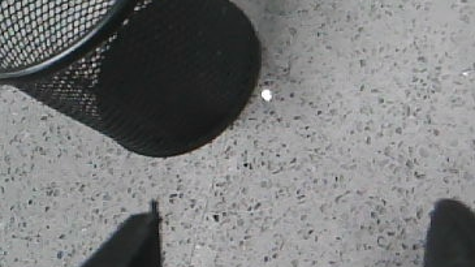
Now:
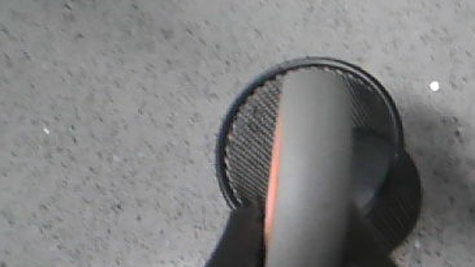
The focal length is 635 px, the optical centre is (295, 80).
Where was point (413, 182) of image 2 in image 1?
[238, 22]
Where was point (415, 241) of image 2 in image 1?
[263, 92]
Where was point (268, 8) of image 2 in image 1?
out of view
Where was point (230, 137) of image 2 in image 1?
out of view
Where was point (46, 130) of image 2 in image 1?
out of view
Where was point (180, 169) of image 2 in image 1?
out of view
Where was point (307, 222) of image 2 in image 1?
moved
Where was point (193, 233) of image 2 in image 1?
out of view
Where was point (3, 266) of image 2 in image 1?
out of view
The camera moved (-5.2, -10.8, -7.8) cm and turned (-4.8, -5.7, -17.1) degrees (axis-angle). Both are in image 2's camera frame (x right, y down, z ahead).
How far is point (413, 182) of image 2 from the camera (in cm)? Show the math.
Match in image 1: (238, 22)
Lens distortion: small
Corrected for the turn = (238, 22) rotated by (4.8, 5.7, 17.1) degrees = (328, -36)
Disparity in y = -36 − 182 = -218 px
Pixels from centre = -36 − 80 = -116 px
Depth = (focal length × move down − pixels from centre × move ahead) / disparity = (635 × (-10.8) − (-116) × (-7.8)) / (-218) = (-6858 − 904.8) / (-218) = -7762.8 / (-218) = 35.6 cm
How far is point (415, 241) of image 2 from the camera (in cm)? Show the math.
Match in image 1: (263, 92)
Lens distortion: small
Corrected for the turn = (263, 92) rotated by (4.8, 5.7, 17.1) degrees = (331, 39)
Disparity in y = 39 − 241 = -202 px
Pixels from centre = 39 − 80 = -41 px
Depth = (focal length × move down − pixels from centre × move ahead) / disparity = (635 × (-10.8) − (-41) × (-7.8)) / (-202) = (-6858 − 319.8) / (-202) = -7177.8 / (-202) = 35.5 cm
